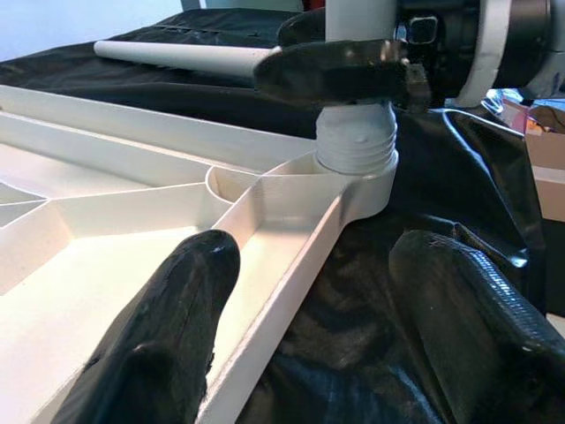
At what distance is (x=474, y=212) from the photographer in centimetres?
23.8

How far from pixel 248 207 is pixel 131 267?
0.078m

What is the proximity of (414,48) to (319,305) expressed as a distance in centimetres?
13.4

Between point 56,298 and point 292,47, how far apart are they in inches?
7.30

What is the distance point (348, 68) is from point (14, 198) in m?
0.252

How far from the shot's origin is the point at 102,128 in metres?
0.338

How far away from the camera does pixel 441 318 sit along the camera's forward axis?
78 mm

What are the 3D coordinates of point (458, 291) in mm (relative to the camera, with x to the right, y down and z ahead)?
(35, 16, 72)

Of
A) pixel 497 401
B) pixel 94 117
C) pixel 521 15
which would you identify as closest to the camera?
pixel 497 401

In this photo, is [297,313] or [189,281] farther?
[297,313]

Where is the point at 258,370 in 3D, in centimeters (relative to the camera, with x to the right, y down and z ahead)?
(-1.2, 6.8, 15.2)

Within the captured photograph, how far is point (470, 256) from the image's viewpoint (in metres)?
0.075

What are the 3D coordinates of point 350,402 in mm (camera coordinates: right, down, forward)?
(27, 79, 149)

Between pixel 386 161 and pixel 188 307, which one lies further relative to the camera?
pixel 386 161

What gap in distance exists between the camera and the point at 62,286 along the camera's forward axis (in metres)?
0.204

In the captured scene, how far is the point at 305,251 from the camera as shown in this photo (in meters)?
0.168

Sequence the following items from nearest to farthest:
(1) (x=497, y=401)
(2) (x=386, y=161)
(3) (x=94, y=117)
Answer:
(1) (x=497, y=401) < (2) (x=386, y=161) < (3) (x=94, y=117)

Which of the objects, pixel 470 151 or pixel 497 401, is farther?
pixel 470 151

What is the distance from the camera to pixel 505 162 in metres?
0.266

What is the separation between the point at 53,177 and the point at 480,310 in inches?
12.93

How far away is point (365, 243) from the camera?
215mm

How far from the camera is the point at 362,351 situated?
16.6 centimetres

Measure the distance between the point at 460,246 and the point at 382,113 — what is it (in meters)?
0.138
